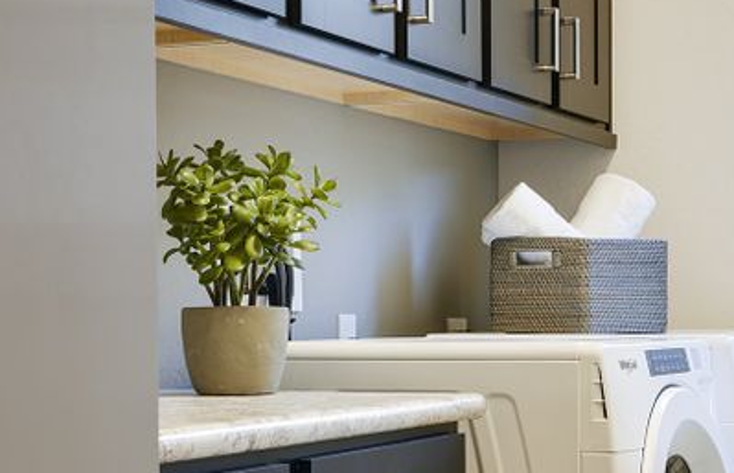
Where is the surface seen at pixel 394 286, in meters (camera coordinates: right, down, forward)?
(0.07, 0.12, 3.54)

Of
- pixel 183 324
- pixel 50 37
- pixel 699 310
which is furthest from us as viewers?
pixel 699 310

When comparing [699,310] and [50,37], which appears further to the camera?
[699,310]

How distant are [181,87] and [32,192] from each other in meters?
1.72

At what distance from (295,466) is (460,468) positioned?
1.77 feet

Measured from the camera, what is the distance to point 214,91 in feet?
9.46

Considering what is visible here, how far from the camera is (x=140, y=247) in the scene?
1204 mm

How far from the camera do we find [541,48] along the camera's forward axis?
3.44 meters

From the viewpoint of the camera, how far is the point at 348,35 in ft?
8.48

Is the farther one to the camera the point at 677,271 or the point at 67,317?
the point at 677,271

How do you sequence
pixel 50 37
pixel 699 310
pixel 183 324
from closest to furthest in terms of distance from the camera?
pixel 50 37 < pixel 183 324 < pixel 699 310

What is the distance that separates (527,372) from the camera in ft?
8.08

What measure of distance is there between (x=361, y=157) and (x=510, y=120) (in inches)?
13.7

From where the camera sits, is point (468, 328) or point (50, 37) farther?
point (468, 328)

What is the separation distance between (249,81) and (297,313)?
48 centimetres

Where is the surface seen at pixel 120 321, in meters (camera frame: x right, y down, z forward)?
(-0.19, 0.07, 1.18)

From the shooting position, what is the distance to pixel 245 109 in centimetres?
298

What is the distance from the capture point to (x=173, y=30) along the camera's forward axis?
7.67 ft

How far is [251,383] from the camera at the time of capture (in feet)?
7.75

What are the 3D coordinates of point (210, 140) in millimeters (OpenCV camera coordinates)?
(-289, -177, 2866)

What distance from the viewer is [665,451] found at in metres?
2.51

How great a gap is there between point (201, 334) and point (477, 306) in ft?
5.52

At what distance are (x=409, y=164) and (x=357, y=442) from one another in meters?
1.59
